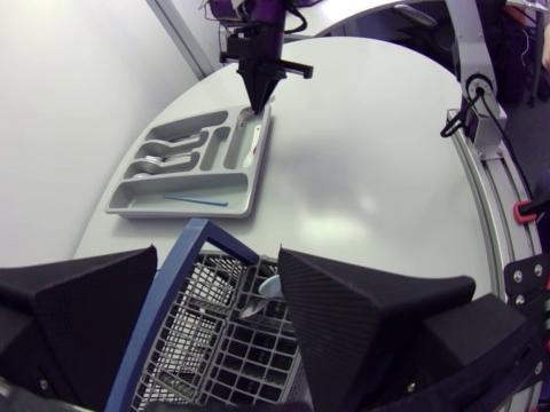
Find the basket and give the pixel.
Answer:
[214, 342]

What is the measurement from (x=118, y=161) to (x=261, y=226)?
60.1cm

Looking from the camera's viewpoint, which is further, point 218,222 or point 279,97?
point 279,97

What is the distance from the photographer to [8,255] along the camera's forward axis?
14.15 inches

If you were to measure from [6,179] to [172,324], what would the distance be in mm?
572

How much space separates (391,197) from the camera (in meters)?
0.363

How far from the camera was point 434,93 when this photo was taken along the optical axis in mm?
437

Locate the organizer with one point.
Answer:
(130, 205)

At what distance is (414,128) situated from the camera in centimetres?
41.1

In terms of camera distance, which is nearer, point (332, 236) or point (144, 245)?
point (332, 236)

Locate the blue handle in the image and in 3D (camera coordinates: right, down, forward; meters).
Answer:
(163, 292), at (-0.067, 0.055, 0.144)

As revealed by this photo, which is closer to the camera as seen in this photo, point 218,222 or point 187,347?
point 187,347

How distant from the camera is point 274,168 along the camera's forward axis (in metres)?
0.473

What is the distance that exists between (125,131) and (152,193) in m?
0.382

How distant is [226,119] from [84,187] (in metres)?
0.461

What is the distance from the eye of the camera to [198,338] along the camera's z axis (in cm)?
21.8

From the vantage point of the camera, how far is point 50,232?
48.9cm

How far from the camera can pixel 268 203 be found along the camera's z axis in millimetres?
433

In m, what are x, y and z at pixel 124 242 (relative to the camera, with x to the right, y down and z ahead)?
(-0.328, 0.086, 0.501)

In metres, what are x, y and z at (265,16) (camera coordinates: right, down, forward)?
(-0.002, -0.271, 0.303)
